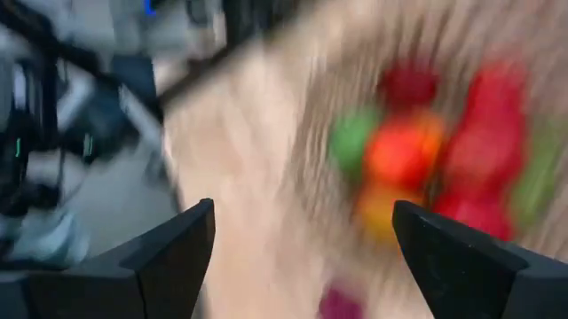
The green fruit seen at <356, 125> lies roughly 300 mm from the fingertips.
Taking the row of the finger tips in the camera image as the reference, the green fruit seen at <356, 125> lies above it.
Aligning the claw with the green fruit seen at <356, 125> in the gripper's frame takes 89 mm to the right and 36 mm down.
